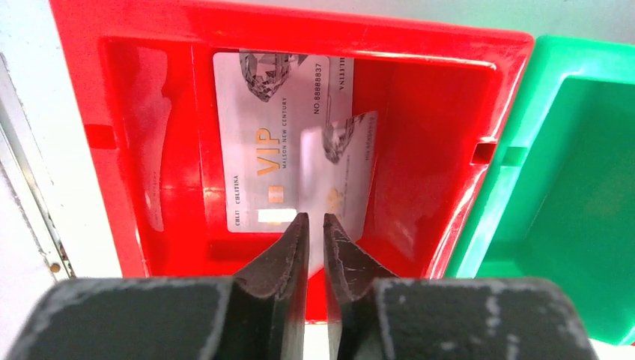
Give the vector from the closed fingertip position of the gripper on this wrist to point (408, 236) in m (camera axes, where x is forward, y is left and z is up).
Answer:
(-0.006, -0.041, -0.007)

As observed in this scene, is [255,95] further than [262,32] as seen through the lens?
Yes

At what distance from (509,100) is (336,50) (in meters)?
0.053

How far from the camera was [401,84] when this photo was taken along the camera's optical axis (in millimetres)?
152

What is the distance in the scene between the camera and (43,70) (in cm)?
14.8

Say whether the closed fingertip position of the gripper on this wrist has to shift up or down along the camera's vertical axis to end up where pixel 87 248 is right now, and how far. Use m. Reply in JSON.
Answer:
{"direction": "down", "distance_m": 0.024}

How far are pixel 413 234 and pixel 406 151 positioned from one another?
0.123ft

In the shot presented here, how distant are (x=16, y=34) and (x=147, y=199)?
10.6 cm

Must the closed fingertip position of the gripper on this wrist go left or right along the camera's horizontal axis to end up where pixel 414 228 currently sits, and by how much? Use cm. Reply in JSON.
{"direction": "right", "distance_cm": 4.2}

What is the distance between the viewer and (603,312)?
0.572ft

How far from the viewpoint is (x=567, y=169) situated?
19.7cm

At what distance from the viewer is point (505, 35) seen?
0.086 m

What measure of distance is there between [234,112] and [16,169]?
5.12 inches

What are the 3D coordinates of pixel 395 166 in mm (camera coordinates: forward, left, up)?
(159, -38, 7)

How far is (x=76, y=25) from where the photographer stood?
7.3cm

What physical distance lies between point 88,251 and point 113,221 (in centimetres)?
13.0

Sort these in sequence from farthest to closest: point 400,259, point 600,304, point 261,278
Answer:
point 600,304 > point 400,259 > point 261,278

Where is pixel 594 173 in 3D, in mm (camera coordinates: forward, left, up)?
(180, -156, 4)

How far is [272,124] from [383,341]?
0.474 ft

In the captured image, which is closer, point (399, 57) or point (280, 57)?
point (399, 57)

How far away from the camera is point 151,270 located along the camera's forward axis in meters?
0.116

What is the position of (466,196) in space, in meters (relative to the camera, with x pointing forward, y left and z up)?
(0.110, -0.051, -0.005)

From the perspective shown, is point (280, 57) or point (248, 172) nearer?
point (280, 57)

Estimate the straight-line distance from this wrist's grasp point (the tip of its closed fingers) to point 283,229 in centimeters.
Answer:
5.5

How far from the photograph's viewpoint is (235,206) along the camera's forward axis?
0.187 meters

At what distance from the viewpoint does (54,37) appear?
0.142 m

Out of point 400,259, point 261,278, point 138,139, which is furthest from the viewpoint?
point 400,259
